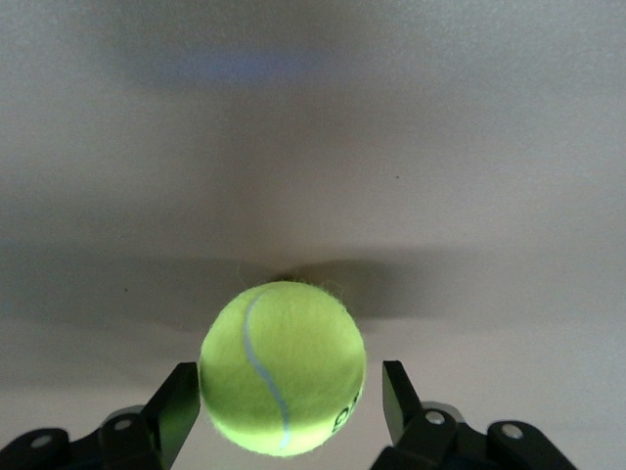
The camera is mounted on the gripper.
the depth at the point at column 242, row 307?
[a] 1.9cm
[b] 14.2cm
[c] 7.2cm
[d] 3.7cm

[b] 14.2cm

Compared with the point at column 177, row 90, is the point at column 100, row 251 farther from the camera?
[a] No
[b] Yes

[b] Yes

Looking at this photo, what's the depth of the point at column 180, row 48?
[a] 24.2cm
[b] 6.4cm
[c] 46.9cm
[d] 12.5cm

[d] 12.5cm

How far back from the lens is the point at column 153, row 19?
[a] 12.0cm
[b] 2.7cm
[c] 5.7cm

[a] 12.0cm

What's the range from the camera to the point at column 491, row 70?
[a] 49.4cm
[b] 12.7cm
[c] 25.1cm

[b] 12.7cm

How far is the point at column 177, row 90 from the point at column 344, row 370?
[a] 11.6cm
[b] 5.6cm

[a] 11.6cm

